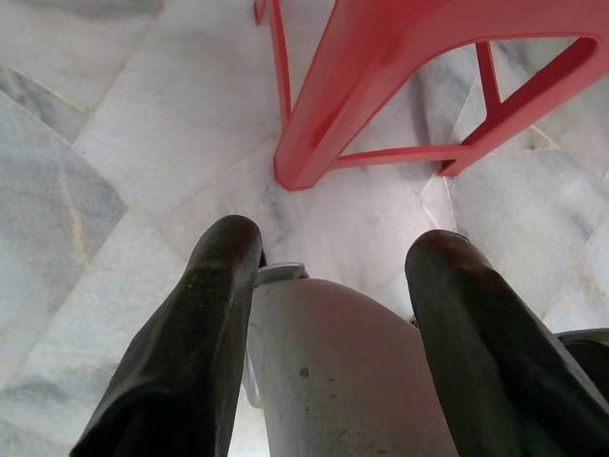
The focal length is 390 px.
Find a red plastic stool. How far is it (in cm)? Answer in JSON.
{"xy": [375, 43], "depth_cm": 25.9}
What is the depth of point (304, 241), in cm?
64.2
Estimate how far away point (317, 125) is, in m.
0.409
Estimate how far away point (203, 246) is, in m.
0.087
